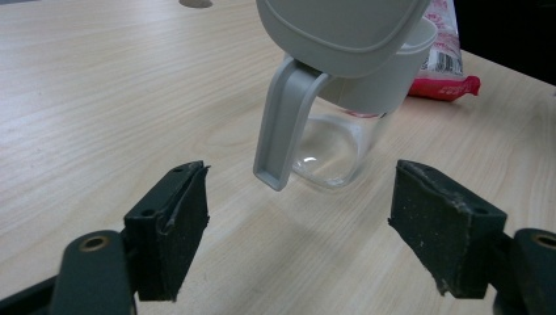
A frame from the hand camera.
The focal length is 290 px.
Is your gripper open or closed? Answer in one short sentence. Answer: My gripper is open.
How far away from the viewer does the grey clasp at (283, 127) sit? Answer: That's 14.3 centimeters.
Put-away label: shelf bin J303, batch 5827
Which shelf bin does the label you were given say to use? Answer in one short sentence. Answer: The label says to use shelf bin J303.
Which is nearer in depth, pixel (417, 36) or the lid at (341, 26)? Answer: the lid at (341, 26)
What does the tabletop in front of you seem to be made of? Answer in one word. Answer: Wood
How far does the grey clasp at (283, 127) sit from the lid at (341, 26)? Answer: About 5.3 centimeters apart.
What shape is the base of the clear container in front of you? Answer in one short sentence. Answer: The base of the clear container is round.
